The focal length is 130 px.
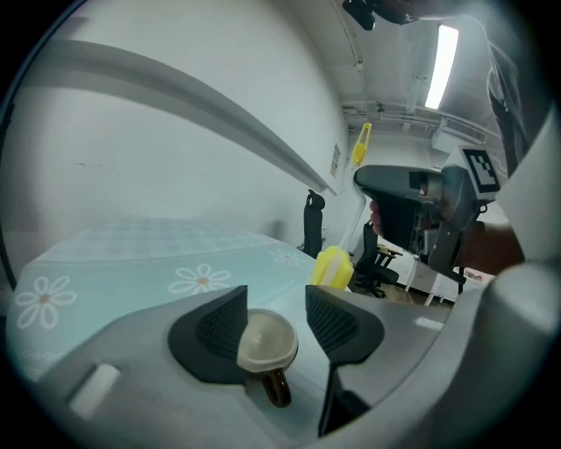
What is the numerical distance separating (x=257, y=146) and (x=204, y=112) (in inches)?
19.49

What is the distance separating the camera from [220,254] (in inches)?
17.27

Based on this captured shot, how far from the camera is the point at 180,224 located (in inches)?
23.29

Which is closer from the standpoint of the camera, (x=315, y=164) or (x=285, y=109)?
(x=285, y=109)

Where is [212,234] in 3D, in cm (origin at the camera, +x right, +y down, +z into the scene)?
(-33.3, 6.0, 60.3)

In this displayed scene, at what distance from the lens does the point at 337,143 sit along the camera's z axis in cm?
216.1

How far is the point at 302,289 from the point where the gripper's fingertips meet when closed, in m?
0.292

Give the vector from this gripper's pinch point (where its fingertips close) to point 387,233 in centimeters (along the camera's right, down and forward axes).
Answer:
(13.8, -3.8, 4.4)

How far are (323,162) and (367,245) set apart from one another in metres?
1.355

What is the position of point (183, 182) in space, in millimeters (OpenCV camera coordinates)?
(-569, -231, 657)

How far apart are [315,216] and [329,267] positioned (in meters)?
1.162

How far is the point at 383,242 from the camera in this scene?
89.57 inches

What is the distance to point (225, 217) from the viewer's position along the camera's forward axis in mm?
957

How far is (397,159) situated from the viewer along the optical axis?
2.110m

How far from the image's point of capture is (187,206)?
708 mm

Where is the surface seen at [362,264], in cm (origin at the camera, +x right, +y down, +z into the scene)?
(114.6, 59.4, 164.7)

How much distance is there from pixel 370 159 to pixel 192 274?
3.451 meters

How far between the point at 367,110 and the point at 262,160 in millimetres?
2506

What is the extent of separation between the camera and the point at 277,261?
50.9 cm

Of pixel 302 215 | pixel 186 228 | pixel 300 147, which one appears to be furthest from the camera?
pixel 302 215

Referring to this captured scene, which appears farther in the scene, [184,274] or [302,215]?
[302,215]

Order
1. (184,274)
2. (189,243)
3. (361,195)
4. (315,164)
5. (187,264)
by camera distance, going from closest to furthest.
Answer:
(361,195) → (184,274) → (187,264) → (189,243) → (315,164)

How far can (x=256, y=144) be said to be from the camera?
1.007m

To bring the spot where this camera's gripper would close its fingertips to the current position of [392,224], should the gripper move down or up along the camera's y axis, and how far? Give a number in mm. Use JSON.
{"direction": "up", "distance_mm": 50}

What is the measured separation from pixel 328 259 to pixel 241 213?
1002 millimetres

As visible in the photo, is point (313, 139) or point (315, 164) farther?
point (315, 164)

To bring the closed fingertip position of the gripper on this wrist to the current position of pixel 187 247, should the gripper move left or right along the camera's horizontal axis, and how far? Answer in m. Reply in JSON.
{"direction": "left", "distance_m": 0.338}
